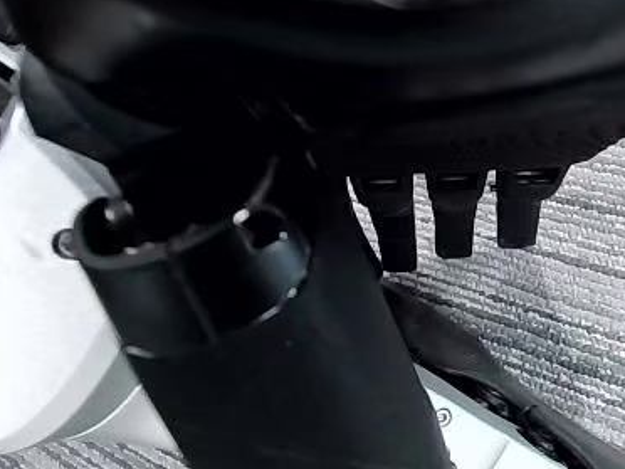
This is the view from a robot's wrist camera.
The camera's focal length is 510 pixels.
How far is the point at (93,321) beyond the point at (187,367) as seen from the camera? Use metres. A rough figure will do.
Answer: 0.03 meters
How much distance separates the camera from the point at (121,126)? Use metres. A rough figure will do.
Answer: 0.06 meters
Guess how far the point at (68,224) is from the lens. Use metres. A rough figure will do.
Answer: 0.09 meters
